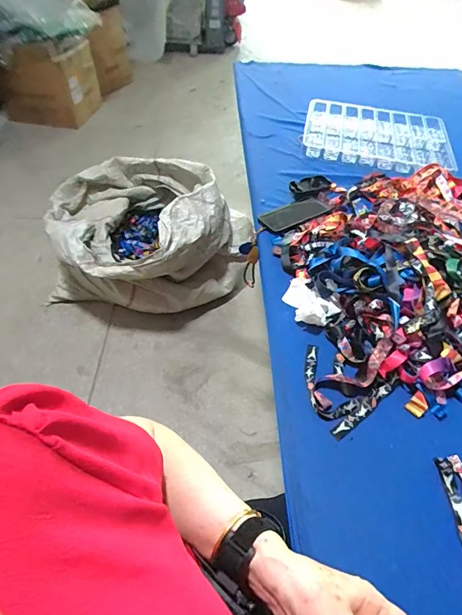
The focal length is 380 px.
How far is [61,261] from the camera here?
4.625 feet

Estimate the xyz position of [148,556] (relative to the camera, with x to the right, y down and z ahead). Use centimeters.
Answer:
(-5.7, 17.5, 26.5)

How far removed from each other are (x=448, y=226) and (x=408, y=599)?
65.8 centimetres

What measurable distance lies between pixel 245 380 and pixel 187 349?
262mm

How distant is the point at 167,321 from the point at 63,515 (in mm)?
1385

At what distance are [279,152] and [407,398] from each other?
79.0 cm

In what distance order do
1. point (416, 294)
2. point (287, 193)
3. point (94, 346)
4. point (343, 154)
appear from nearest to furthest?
point (416, 294)
point (287, 193)
point (343, 154)
point (94, 346)

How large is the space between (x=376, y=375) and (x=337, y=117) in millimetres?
1011

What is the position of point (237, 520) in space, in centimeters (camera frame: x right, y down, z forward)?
(0.6, 21.8, 38.6)

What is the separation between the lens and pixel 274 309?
739mm

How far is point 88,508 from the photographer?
0.24 metres

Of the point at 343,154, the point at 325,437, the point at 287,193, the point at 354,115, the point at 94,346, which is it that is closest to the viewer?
the point at 325,437

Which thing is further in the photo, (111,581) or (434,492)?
(434,492)

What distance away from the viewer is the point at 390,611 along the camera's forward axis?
1.108 feet

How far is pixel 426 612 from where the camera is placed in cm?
44.8

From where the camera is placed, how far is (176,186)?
5.365 ft

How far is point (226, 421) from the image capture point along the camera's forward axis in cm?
131.4

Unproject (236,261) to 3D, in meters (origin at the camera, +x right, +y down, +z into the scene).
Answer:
(0.025, -0.196, 1.629)

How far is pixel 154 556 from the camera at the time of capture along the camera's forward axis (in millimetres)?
270

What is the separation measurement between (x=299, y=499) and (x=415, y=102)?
5.288ft

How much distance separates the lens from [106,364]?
1.43 meters

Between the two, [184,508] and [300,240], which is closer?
[184,508]

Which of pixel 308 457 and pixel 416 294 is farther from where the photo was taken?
pixel 416 294
